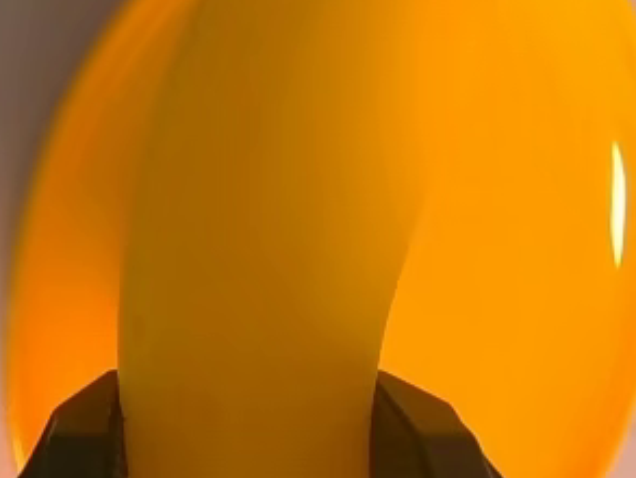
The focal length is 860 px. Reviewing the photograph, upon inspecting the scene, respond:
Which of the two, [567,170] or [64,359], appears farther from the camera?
[567,170]

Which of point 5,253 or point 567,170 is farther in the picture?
point 567,170

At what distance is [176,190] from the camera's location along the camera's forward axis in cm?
10.9

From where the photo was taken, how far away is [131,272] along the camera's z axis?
0.363 ft

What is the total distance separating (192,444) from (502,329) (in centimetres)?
14.1

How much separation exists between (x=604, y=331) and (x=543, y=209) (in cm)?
4.8

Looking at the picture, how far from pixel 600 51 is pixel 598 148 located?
0.081 feet

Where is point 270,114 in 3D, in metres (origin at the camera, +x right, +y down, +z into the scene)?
(-0.006, -0.015, 0.107)

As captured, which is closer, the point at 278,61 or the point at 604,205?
the point at 278,61

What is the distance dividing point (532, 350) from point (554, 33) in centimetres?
8.2

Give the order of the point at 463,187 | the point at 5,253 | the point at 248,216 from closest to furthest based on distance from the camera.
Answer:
the point at 248,216, the point at 5,253, the point at 463,187

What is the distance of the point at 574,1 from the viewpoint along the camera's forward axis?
0.227 meters

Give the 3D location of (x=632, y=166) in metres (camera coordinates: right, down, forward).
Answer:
(0.084, -0.019, 0.252)

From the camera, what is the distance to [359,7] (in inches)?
4.30

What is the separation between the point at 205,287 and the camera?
10.7 centimetres

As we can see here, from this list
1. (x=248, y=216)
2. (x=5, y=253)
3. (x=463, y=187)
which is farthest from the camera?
(x=463, y=187)

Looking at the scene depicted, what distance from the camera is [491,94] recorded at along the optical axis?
21.8 centimetres

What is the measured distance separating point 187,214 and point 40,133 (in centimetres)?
6.2

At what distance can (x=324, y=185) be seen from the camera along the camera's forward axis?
0.352 ft

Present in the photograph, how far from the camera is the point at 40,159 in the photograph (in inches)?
6.16

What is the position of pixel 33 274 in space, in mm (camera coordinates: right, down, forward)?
(-54, 6, 158)

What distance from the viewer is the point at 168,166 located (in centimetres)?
11.0
